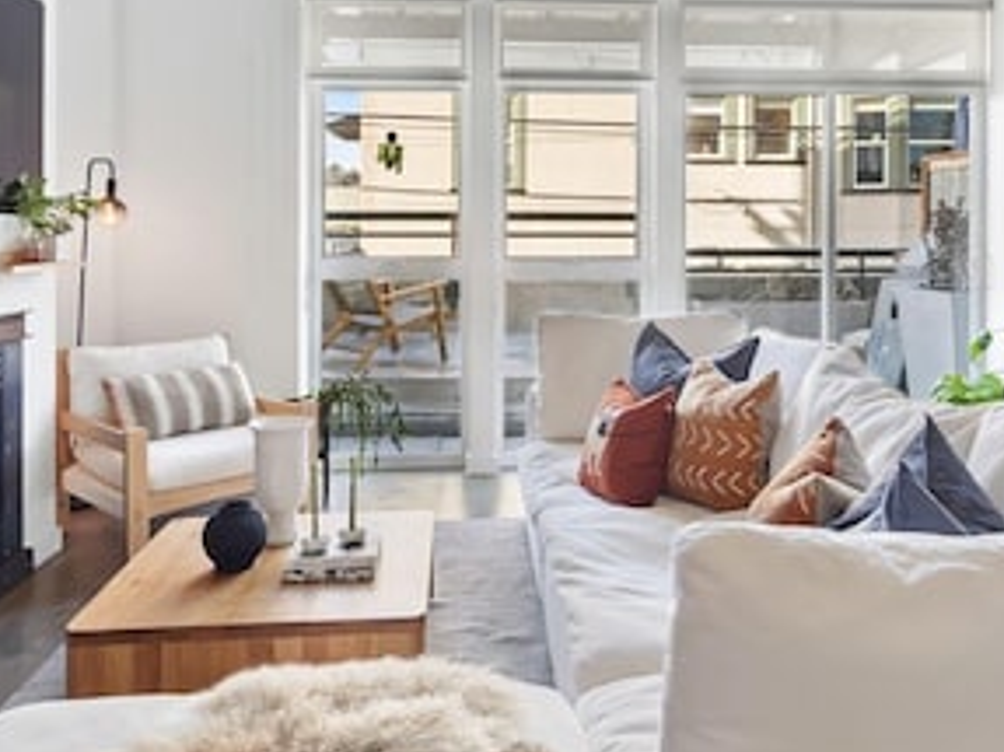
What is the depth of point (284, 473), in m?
2.832
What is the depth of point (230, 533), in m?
2.628
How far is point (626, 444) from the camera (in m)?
3.004
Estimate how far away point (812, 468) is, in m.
2.254
